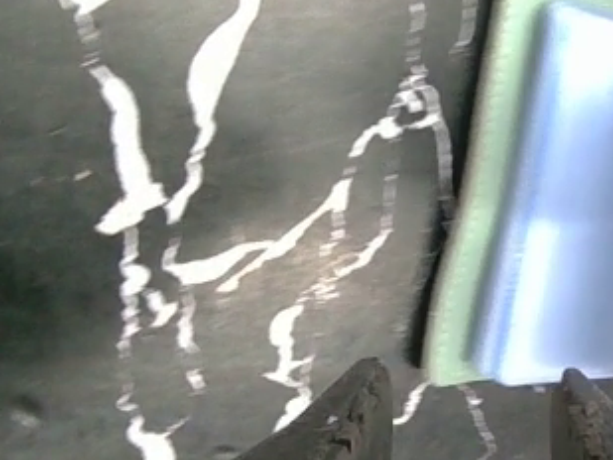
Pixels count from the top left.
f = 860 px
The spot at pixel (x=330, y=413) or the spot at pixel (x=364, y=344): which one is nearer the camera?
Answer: The spot at pixel (x=330, y=413).
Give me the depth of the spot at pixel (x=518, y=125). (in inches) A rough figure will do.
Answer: 8 inches.
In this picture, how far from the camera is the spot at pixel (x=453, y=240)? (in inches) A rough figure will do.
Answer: 8 inches.
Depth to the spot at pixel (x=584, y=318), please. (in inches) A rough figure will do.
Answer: 9 inches.
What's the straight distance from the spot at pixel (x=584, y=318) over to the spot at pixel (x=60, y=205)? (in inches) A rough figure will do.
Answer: 5 inches.
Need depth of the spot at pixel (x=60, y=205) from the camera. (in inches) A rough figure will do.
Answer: 7 inches.
